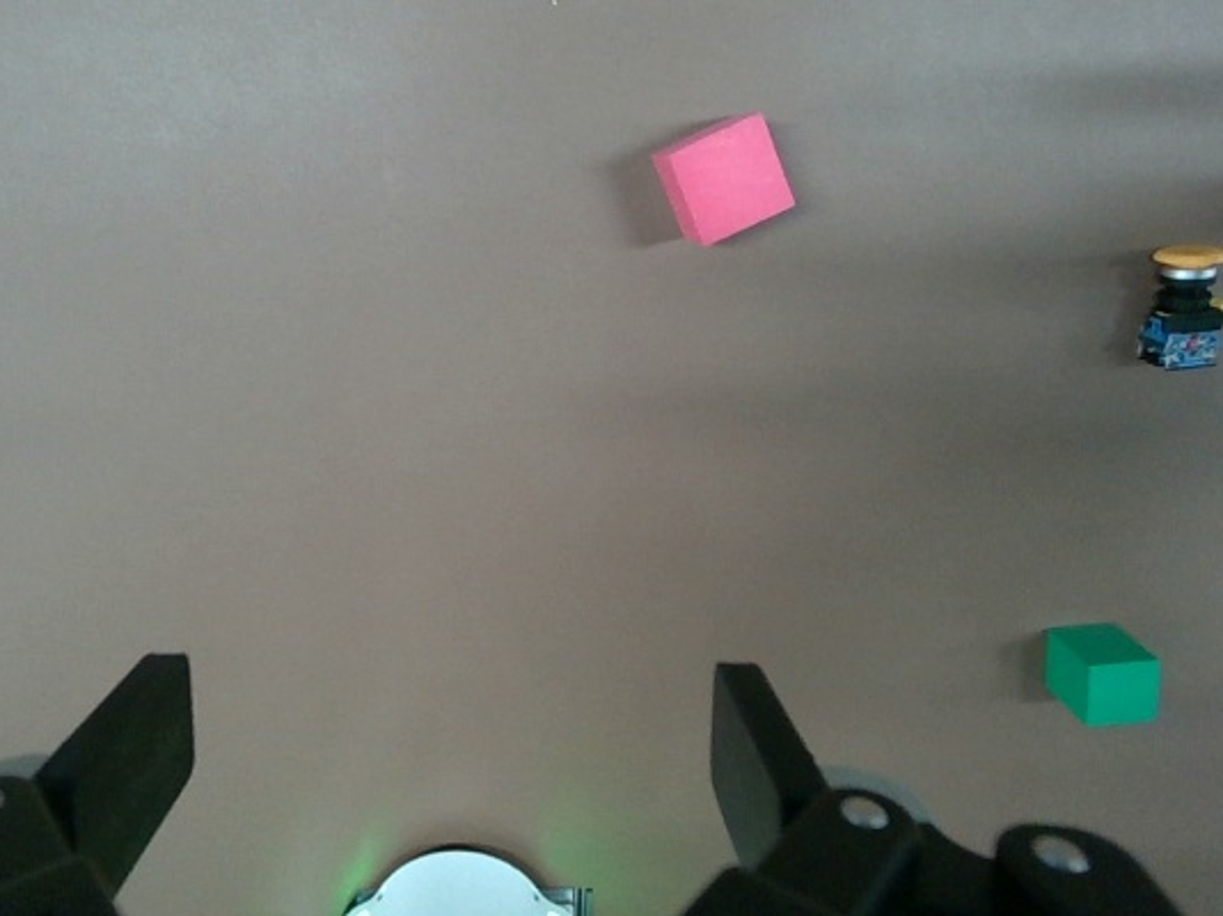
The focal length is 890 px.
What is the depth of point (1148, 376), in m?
0.613
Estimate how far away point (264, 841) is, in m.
0.711
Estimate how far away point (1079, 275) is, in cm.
59.6
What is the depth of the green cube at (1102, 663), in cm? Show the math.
Real size ~ 7.2 cm
Endpoints: (1102, 624), (1102, 724)
Apparent size = 724 - 624 = 100 px
Distance from the camera = focal length * real size / apparent size = 890 * 7.2 / 100 = 64.1 cm
